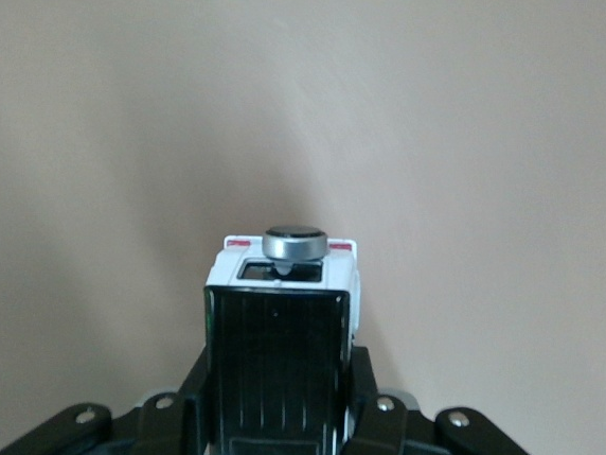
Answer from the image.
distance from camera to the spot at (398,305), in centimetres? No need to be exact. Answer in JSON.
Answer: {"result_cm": 31}
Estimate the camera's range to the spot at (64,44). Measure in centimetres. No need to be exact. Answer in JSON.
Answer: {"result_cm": 27}
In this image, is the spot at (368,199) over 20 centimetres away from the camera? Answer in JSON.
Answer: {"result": true}
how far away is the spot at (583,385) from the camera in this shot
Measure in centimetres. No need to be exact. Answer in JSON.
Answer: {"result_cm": 32}
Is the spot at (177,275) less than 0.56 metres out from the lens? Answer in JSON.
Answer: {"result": true}
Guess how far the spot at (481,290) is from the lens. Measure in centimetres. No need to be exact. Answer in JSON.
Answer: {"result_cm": 31}
